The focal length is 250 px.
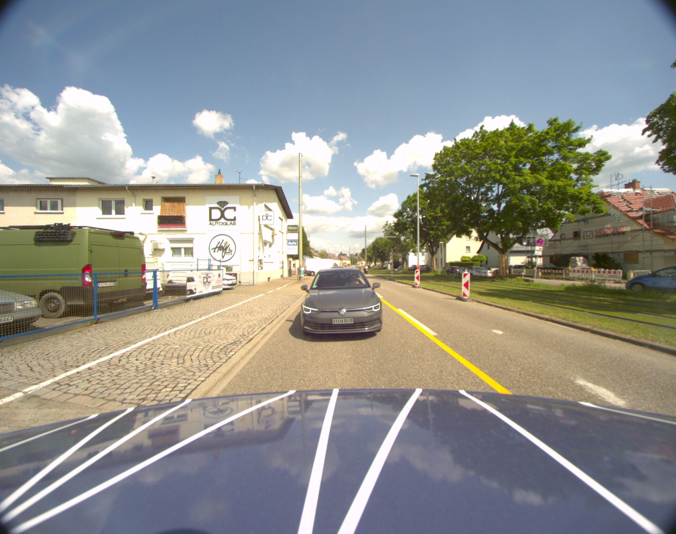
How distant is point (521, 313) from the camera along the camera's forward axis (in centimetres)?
797

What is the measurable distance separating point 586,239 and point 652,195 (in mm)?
8569

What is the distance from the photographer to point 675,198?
24.0 meters

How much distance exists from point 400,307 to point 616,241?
3047cm

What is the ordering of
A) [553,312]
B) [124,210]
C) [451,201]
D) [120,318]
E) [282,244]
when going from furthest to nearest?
1. [282,244]
2. [451,201]
3. [124,210]
4. [553,312]
5. [120,318]

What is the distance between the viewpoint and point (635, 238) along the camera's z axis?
2423 cm

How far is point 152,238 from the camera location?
701 inches

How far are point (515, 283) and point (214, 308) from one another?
21155mm

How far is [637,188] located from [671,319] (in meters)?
33.1

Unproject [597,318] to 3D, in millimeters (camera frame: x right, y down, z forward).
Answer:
(7923, 1558, 7567)

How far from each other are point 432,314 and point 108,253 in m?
10.1

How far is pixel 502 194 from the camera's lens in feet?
72.9

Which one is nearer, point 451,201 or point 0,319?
point 0,319

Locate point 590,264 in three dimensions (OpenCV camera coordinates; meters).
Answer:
(27.18, -0.27, 26.67)

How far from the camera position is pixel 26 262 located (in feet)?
21.4

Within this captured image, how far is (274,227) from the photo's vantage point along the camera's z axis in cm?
2233

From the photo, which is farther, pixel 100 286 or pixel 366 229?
pixel 366 229

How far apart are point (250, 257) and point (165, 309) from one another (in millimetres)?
9238

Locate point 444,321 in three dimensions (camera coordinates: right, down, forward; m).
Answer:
(3.00, 1.53, 6.95)

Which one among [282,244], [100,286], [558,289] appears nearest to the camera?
[100,286]

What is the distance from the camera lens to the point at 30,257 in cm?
656

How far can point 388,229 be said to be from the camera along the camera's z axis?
55.3m

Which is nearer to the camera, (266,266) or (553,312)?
(553,312)
